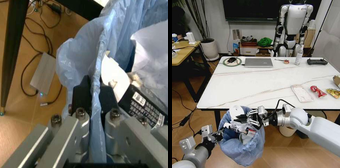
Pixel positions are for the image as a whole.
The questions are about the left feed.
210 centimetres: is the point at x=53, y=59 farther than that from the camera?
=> nope
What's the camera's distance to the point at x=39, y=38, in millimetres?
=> Approximately 1048 millimetres.
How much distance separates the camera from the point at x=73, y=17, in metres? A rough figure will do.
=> The camera is 1.34 metres from the point at x=73, y=17.
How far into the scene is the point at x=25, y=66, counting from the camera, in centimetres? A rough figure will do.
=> That's 91 centimetres.
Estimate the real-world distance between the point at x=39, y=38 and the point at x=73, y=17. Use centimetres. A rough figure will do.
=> It comes to 48 centimetres.
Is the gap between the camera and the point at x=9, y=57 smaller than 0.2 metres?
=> nope
